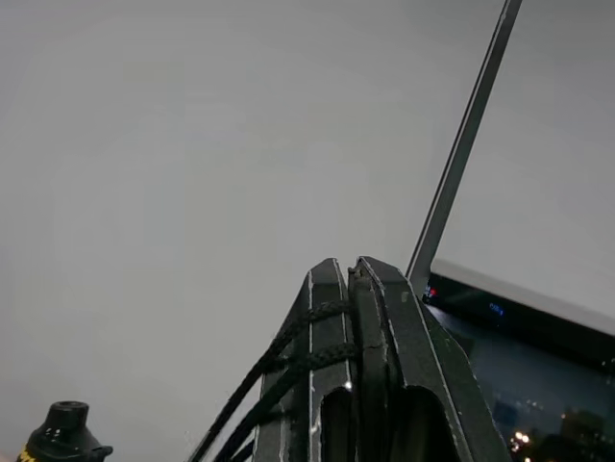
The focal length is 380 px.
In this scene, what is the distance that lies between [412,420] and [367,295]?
0.02 meters

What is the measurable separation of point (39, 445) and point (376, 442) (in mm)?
367

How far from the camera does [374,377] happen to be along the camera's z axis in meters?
0.06

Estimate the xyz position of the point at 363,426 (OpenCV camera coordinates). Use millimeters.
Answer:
(10, 33, 63)

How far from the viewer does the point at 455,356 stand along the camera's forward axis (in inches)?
2.57

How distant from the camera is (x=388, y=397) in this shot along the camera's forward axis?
0.06 m

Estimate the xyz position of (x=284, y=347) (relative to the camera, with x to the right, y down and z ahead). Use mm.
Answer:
(-3, 21, 69)

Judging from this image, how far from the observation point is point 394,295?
76mm

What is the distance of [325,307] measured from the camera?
2.83 inches

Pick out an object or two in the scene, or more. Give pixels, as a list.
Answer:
- thin black cord (288, 371)

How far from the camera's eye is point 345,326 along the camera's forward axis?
2.69 inches

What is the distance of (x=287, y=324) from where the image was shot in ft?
0.25

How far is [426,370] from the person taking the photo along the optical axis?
6.1 centimetres

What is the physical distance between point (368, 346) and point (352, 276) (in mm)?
24
